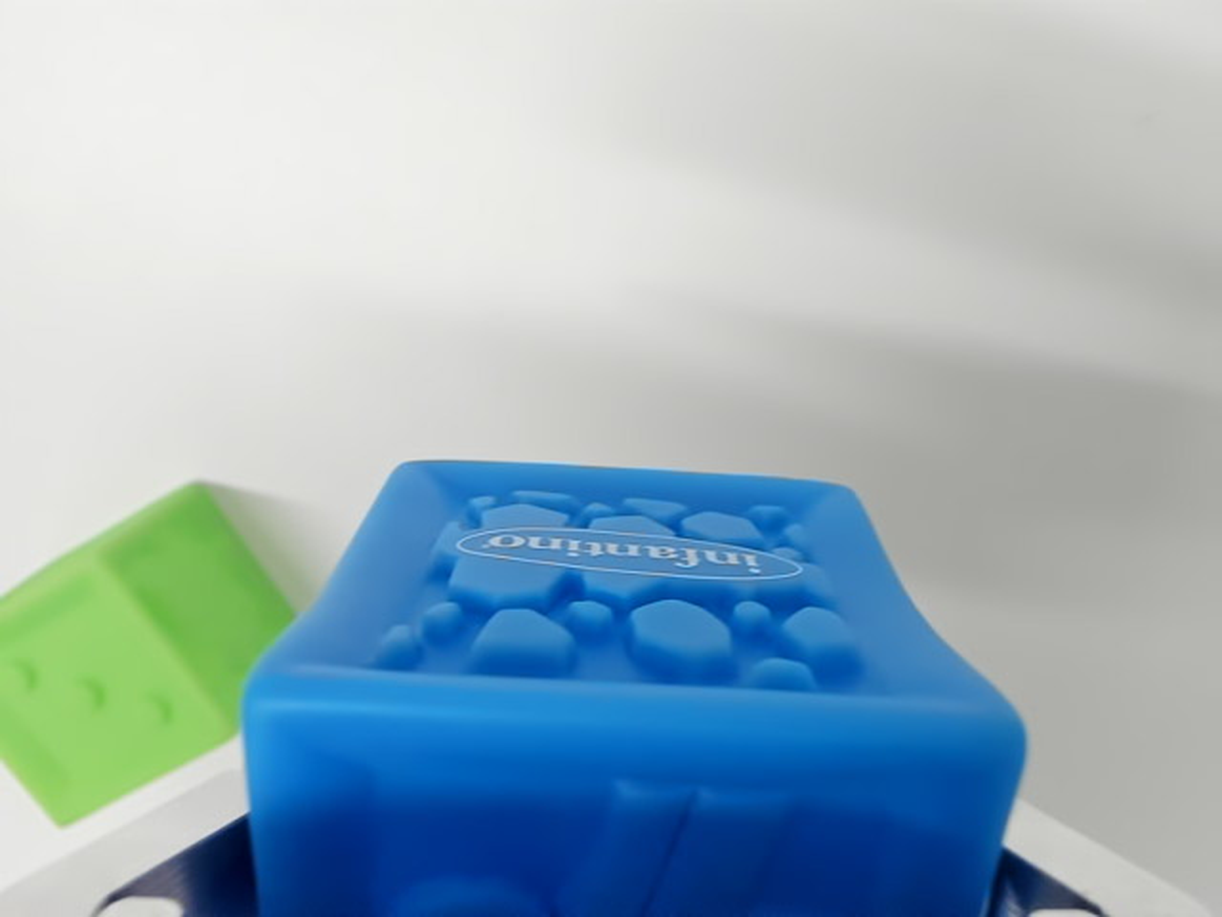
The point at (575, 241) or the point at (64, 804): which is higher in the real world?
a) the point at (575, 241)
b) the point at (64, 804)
b
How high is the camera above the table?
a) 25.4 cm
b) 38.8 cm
a
